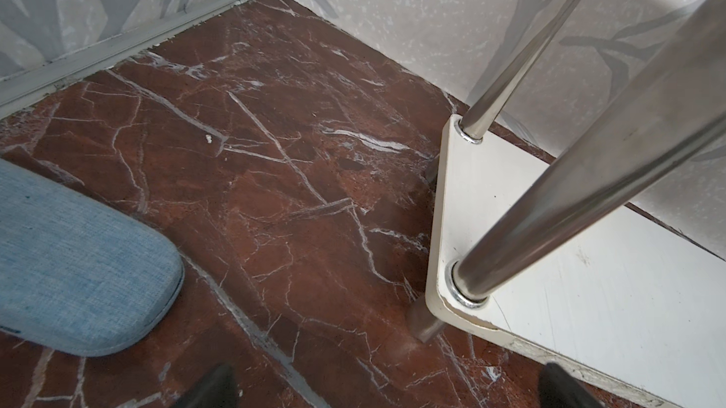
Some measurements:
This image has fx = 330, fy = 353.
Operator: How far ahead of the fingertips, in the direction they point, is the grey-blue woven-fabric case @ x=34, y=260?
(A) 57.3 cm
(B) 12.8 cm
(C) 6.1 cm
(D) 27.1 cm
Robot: C
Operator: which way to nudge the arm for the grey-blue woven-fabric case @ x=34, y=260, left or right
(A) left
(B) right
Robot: A
